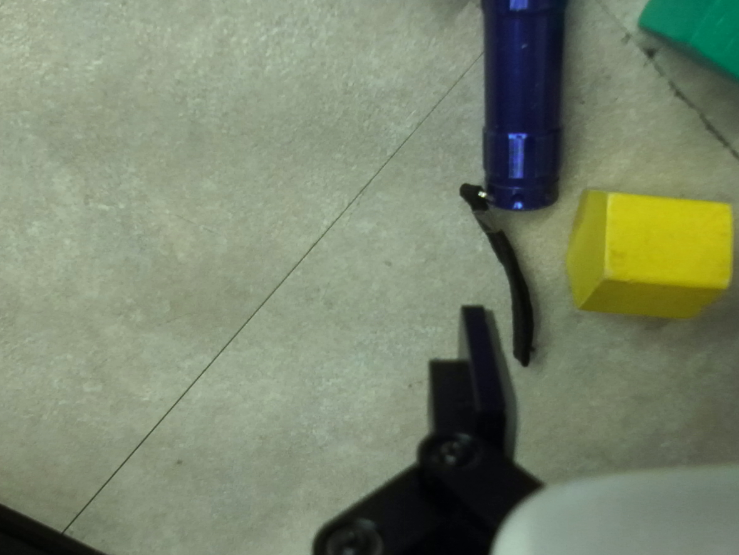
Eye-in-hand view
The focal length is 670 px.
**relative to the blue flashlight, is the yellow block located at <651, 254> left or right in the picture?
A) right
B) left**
A

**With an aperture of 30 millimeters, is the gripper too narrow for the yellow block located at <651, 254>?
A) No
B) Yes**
B

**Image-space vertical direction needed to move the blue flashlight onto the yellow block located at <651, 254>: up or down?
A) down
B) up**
A

